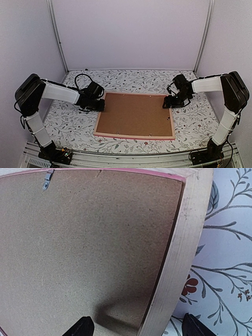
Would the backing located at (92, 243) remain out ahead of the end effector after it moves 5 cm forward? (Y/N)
N
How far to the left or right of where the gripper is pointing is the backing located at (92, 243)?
Left: 3.1 cm
